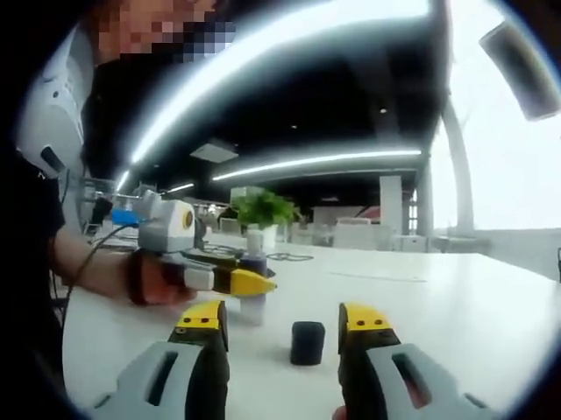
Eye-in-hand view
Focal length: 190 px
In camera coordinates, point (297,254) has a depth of 0.84m.
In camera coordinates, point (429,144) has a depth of 3.02m.
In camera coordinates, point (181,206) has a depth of 0.20m.
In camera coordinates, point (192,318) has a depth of 0.08m.
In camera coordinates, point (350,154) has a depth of 3.87m.
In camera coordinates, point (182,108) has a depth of 2.43m.
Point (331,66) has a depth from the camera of 1.70m.
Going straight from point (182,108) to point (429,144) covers 5.02m.
